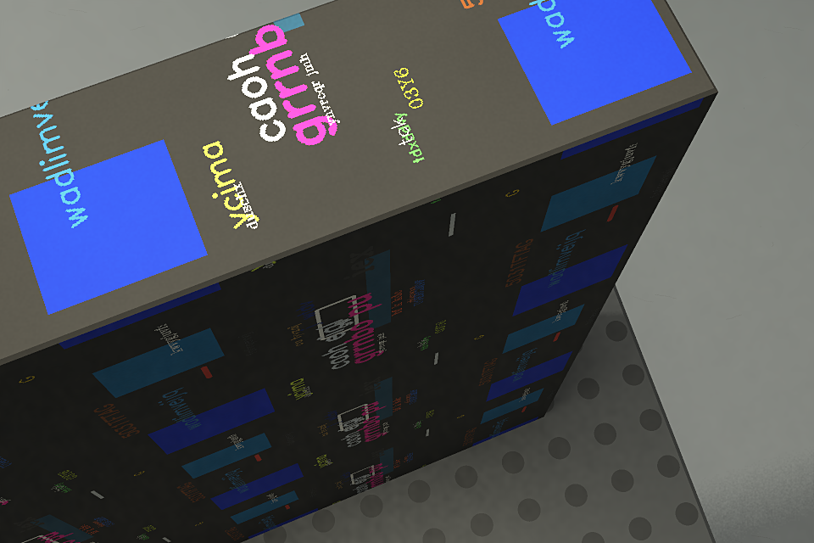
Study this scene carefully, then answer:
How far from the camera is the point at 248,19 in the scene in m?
1.403

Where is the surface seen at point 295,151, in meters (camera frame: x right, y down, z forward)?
(-0.022, -0.023, 0.225)

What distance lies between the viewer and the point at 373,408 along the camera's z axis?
361 millimetres

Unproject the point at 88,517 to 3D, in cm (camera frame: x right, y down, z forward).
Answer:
(-9.4, 7.3, 34.1)

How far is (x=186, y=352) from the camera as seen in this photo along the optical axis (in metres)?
0.245

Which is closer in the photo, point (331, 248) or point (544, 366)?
point (331, 248)

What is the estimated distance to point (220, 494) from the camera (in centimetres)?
38.5

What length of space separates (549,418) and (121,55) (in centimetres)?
102.0

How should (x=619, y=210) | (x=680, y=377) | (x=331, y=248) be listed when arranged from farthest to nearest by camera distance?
(x=680, y=377)
(x=619, y=210)
(x=331, y=248)

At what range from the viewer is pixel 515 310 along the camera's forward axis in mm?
323

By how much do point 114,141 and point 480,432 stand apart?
282 mm

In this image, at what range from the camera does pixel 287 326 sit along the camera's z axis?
0.839 ft

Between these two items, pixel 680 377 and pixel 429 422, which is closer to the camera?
pixel 429 422

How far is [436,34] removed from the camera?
0.234m

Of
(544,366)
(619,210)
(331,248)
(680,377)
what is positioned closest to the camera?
(331,248)

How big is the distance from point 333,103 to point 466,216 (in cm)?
3.6

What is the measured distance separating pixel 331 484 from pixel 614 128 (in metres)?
0.257

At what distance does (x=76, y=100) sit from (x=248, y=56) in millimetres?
35

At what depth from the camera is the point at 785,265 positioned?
130.0 centimetres

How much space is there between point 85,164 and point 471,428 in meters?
0.267

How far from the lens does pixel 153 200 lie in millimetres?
221

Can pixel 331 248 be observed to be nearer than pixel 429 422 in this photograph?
Yes

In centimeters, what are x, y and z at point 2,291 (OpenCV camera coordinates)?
(-7.5, 0.4, 21.5)
